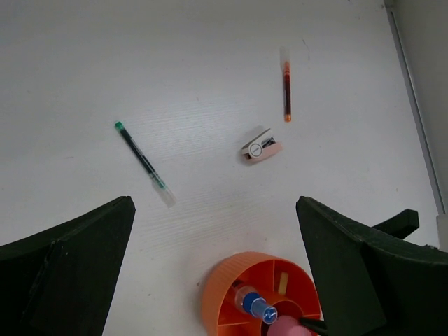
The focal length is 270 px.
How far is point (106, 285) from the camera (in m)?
0.117
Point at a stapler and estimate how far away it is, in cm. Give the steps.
Location: (263, 146)
Endpoints: (247, 158), (274, 139)
Apparent size = sqrt((274 - 247)**2 + (158 - 139)**2) = 33 px
Physical size ~ 5.6 cm
Depth = focal length * physical size / apparent size = 270 * 5.6 / 33 = 45.8 cm
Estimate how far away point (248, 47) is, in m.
0.485
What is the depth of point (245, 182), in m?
0.452
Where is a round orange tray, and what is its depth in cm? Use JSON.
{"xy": [260, 269], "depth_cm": 35.2}
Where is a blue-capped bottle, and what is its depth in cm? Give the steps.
Location: (249, 302)
Endpoints: (248, 314), (258, 293)
Apparent size = sqrt((258 - 248)**2 + (314 - 293)**2) = 23 px
Physical size ~ 2.4 cm
Depth = focal length * physical size / apparent size = 270 * 2.4 / 23 = 28.2 cm
